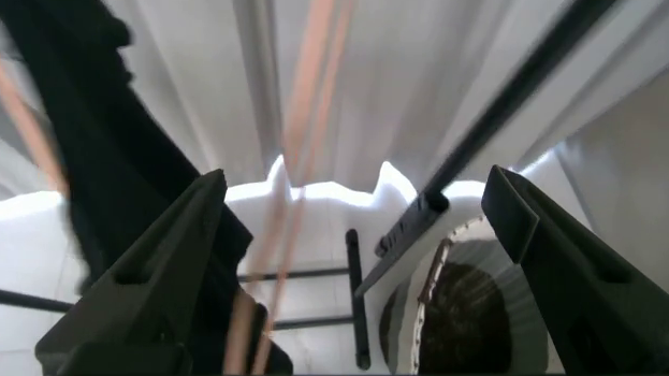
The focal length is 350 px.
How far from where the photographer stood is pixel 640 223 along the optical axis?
1079mm

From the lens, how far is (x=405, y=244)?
1.594 ft

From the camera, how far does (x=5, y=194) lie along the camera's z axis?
102.9 centimetres

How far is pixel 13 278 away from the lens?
0.954m

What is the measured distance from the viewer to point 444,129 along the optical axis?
38.26 inches

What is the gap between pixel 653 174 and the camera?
1.042m

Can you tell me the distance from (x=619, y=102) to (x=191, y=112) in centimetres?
131.5

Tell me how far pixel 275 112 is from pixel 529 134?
765 millimetres

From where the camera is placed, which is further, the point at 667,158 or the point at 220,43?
the point at 667,158

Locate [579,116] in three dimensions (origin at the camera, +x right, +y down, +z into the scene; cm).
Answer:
(74.0, -21.7, 104.9)

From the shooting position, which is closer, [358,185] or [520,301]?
[520,301]

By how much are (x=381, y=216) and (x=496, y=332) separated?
459 millimetres

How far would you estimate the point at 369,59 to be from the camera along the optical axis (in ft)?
2.352

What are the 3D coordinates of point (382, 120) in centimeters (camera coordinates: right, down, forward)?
(12.3, -17.4, 89.7)

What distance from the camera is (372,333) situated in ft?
3.261

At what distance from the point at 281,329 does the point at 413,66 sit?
0.774 metres

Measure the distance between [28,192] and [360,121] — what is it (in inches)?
40.87

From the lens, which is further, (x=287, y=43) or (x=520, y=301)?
(x=520, y=301)

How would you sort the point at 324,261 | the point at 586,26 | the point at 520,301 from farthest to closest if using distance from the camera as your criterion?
the point at 324,261, the point at 520,301, the point at 586,26

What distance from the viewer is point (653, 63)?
3.057 ft

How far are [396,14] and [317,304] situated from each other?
0.783 meters

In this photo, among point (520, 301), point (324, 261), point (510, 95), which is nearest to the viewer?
point (510, 95)

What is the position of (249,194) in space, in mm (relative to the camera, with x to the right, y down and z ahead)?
(-277, 22, 1128)
